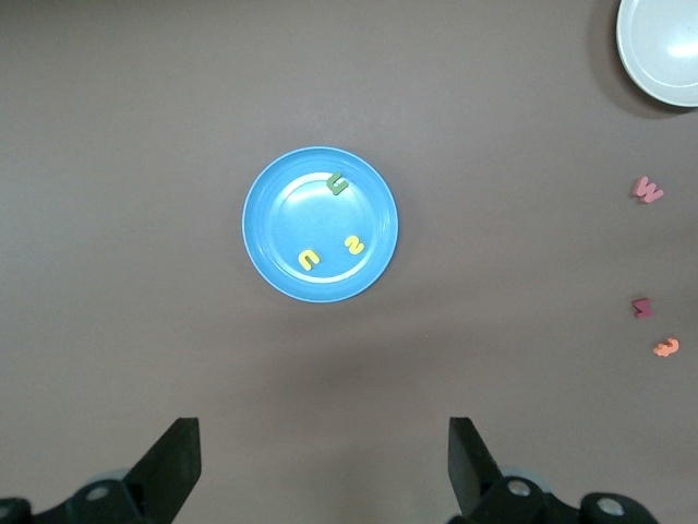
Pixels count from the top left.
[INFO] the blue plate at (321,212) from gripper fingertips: 410 mm.
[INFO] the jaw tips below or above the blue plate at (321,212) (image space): Below.
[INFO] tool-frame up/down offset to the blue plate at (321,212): Up by 99 mm.
